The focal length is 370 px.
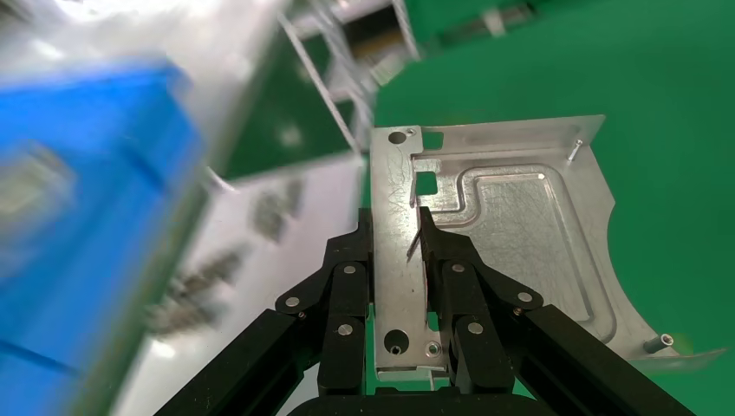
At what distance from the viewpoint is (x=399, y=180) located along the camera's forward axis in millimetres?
164
